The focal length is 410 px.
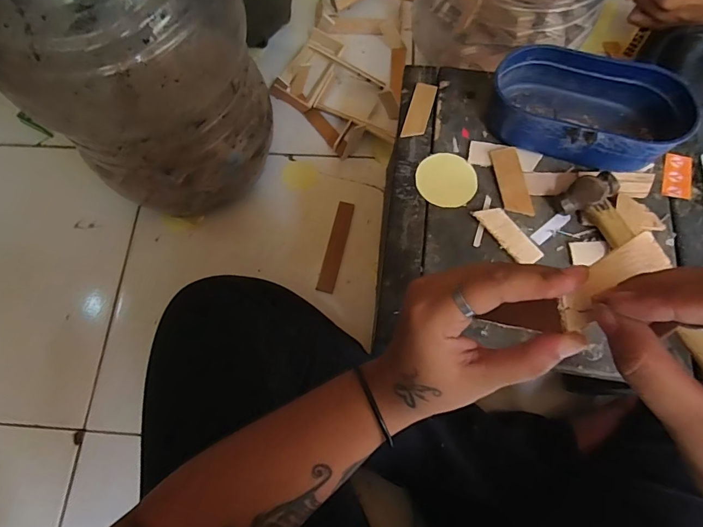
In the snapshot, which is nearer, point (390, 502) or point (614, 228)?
point (614, 228)

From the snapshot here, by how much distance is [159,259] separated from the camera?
1.839 ft

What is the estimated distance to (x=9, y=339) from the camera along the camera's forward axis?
1.733ft

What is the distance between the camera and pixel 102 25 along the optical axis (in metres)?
0.286

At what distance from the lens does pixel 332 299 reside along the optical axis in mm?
540

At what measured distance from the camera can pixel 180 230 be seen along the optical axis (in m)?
0.570

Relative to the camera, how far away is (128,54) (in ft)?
0.992

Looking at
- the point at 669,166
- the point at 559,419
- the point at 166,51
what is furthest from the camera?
the point at 559,419

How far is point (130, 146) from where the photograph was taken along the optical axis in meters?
0.386

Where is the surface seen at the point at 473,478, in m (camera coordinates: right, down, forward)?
(0.115, 0.204, 0.399)

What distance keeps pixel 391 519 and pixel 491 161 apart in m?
0.392

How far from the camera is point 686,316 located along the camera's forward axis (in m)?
0.153

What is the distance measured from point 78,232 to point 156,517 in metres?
0.460

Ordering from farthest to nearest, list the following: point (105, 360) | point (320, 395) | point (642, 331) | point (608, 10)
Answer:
point (608, 10) > point (105, 360) > point (320, 395) > point (642, 331)

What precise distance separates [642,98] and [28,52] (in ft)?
1.668

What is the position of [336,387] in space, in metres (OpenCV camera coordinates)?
(-0.010, 0.080, 0.267)

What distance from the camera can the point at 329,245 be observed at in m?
0.562

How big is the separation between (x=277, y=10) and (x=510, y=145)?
44.1cm

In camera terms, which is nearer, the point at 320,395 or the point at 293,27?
the point at 320,395

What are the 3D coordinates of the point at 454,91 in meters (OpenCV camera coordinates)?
(0.101, -0.170, 0.397)

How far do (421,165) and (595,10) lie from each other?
365 millimetres

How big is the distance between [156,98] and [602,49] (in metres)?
0.706

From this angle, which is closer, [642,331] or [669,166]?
[642,331]
